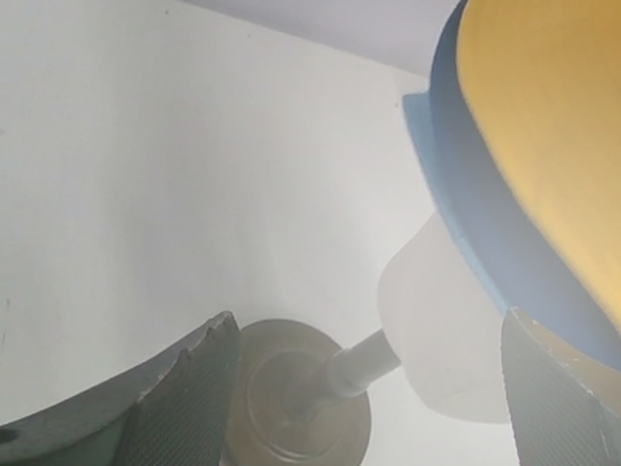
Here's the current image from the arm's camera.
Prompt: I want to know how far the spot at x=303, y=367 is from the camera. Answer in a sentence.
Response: Its depth is about 51.5 centimetres.

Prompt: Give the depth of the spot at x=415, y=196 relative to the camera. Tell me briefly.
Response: 75.2 centimetres, roughly.

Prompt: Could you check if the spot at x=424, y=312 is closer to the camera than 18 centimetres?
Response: No

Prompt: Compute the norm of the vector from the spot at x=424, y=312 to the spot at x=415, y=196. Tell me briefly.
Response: About 49.0 centimetres, straight-line.

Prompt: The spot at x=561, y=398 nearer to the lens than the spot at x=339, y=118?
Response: Yes

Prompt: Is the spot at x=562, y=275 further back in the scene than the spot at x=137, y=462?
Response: Yes

